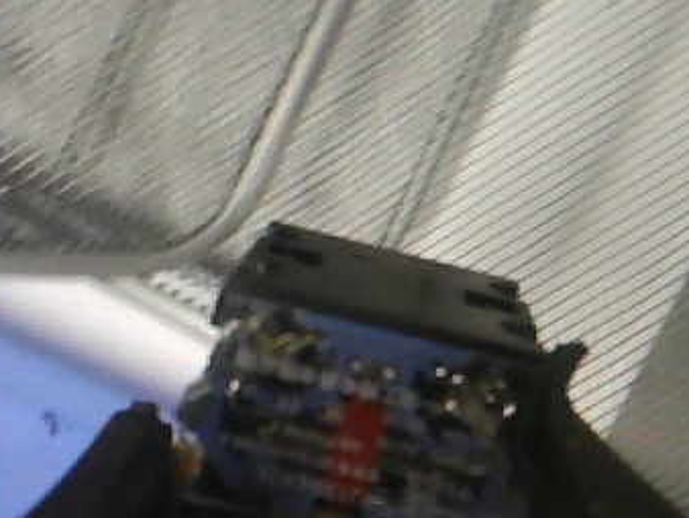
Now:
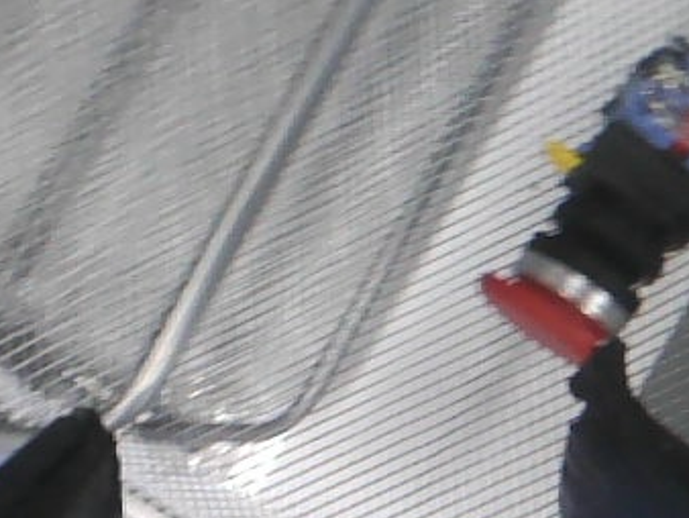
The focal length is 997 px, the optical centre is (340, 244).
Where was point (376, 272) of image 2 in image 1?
[449, 115]
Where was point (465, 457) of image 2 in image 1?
[546, 290]
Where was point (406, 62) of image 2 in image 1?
out of view
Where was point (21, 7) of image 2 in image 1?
out of view
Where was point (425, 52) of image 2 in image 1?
out of view
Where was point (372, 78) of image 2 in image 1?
out of view
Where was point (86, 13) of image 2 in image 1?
out of view
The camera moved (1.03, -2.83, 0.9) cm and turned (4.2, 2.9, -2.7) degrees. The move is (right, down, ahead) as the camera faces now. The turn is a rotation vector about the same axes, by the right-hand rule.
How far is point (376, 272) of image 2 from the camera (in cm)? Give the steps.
In image 1: (449, 115)
Lens distortion: small
Corrected for the turn = (449, 115) rotated by (-4.2, -2.9, 2.7) degrees = (402, 193)
Parallax in y = 193 − 272 = -79 px
Pixels from centre = 193 − 244 = -51 px
Depth = (focal length × move down − pixels from centre × move ahead) ÷ parallax = (997 × (-2.83) − (-51) × 0.9) ÷ (-79) = (-2821.51 − (-45.9)) ÷ (-79) = -2775.61 ÷ (-79) = 35.1 cm
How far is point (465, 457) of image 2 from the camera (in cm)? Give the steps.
In image 1: (546, 290)
Lens distortion: small
Corrected for the turn = (546, 290) rotated by (-4.2, -2.9, 2.7) degrees = (491, 371)
Parallax in y = 371 − 457 = -86 px
Pixels from centre = 371 − 244 = 127 px
Depth = (focal length × move down − pixels from centre × move ahead) ÷ parallax = (997 × (-2.83) − 127 × 0.9) ÷ (-86) = (-2821.51 − 114.3) ÷ (-86) = -2935.81 ÷ (-86) = 34.1 cm
